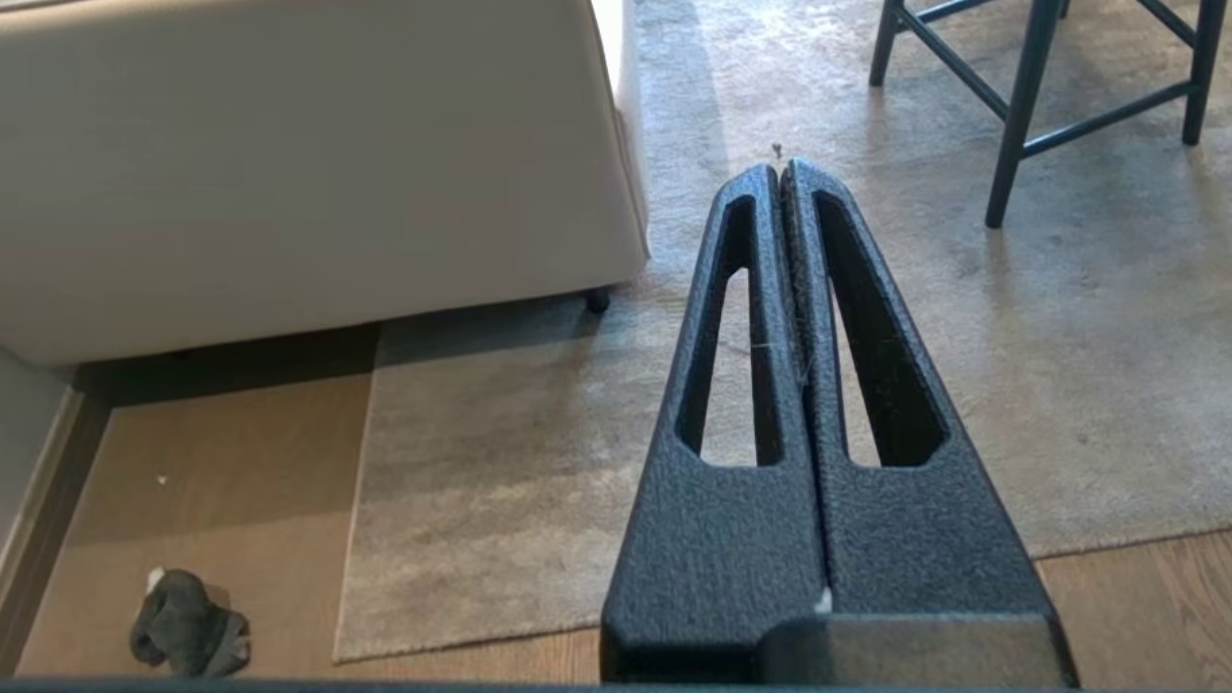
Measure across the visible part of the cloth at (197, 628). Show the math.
Physical size ≈ 13.4 cm
Edges: (141, 609), (251, 648)
Apparent size = √((251 − 141)² + (648 − 609)²) = 117 px
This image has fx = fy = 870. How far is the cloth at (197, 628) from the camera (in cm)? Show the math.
Distance = focal length × physical size ÷ apparent size = 870 × 13.4 ÷ 117 = 99.6 cm
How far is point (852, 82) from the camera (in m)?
1.557
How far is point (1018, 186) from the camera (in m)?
1.373
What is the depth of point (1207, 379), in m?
1.142
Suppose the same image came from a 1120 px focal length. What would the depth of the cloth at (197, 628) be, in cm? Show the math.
Distance = focal length × physical size ÷ apparent size = 1120 × 13.4 ÷ 117 = 128.3 cm
